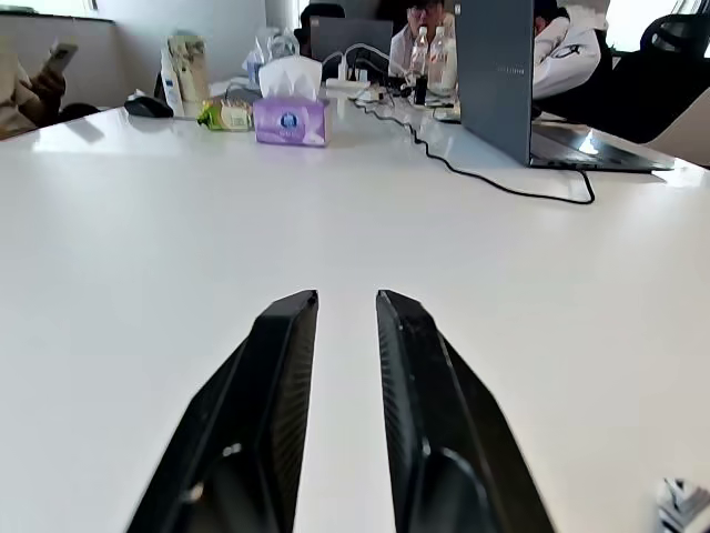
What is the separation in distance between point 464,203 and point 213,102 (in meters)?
0.51

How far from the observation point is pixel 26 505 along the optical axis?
0.12 meters

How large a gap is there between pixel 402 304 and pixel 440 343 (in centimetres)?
1.6

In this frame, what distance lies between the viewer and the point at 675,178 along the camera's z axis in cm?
48.6

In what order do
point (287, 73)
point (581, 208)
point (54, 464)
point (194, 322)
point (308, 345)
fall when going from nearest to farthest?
point (308, 345)
point (54, 464)
point (194, 322)
point (581, 208)
point (287, 73)

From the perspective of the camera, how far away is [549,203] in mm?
379

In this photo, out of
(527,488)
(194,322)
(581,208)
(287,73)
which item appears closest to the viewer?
(527,488)

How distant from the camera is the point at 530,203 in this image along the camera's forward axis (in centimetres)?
37.7

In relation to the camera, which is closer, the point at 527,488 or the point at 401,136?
the point at 527,488

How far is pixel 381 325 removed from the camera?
0.09 meters

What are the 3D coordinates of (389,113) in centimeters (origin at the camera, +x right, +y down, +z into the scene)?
(7.9, -41.2, 81.2)

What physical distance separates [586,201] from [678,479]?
0.34 metres

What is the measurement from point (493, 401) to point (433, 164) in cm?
47.1

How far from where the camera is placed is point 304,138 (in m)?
0.54

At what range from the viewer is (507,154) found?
1.774ft

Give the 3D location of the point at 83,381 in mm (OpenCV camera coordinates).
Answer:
(-134, 47, 164)

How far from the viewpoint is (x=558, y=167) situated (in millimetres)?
490

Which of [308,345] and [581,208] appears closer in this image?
[308,345]

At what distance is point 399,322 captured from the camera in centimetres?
7.4

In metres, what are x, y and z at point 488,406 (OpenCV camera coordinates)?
(0.024, 0.022, 0.061)

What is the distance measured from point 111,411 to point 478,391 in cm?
16.5

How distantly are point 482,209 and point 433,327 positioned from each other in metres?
0.32

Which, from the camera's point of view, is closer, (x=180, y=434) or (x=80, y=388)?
(x=180, y=434)
